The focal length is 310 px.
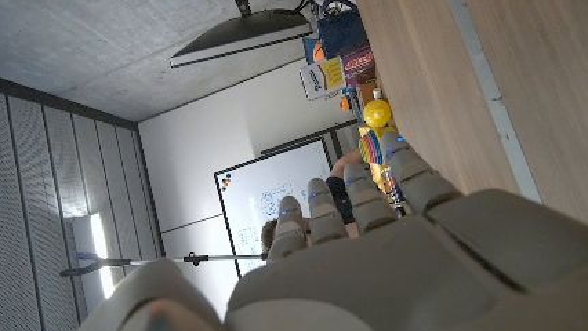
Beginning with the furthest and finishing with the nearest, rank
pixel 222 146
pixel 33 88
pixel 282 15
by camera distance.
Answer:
1. pixel 222 146
2. pixel 33 88
3. pixel 282 15

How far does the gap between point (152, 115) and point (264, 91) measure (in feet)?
3.078

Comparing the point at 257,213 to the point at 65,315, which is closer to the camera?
the point at 65,315

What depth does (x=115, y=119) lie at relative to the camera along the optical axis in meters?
2.142

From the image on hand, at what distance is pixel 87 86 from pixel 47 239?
0.823 m

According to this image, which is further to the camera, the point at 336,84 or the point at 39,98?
the point at 39,98

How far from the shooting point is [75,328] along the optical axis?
1420mm

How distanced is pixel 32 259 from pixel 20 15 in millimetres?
979

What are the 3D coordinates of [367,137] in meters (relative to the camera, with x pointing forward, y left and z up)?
(0.739, -0.168, 0.061)

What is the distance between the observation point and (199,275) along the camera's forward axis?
2225 millimetres

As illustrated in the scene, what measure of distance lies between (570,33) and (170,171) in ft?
8.041

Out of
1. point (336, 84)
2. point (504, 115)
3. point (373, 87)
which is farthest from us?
point (336, 84)

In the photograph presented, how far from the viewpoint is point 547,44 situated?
0.530 ft

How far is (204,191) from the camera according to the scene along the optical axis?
2289 mm

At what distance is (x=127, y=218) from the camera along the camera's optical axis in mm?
1987

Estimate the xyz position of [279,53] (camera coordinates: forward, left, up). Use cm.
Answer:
(211.8, 11.4, 71.8)

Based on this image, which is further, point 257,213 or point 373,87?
point 257,213

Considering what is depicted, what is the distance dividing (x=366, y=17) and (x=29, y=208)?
5.542ft

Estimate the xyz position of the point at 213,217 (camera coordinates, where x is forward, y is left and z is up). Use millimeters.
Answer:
(2259, 621, -359)

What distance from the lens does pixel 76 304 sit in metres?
1.463

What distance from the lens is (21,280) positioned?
1.232 meters

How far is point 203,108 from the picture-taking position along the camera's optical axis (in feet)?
7.735

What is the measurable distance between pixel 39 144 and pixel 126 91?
58.9cm
